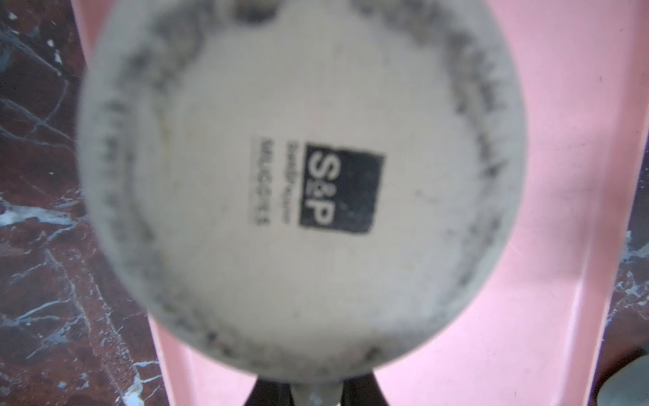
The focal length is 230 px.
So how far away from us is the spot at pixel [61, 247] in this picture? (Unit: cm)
11.8cm or so.
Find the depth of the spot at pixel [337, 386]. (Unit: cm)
Maybe 6.0cm.
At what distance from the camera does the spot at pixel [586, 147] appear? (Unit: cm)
About 13.5cm.
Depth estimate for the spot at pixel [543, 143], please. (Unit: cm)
Estimated at 13.1cm.
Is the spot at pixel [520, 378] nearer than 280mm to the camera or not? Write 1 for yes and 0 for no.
1
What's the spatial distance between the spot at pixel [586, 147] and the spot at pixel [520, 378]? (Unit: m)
I'd say 0.155m.
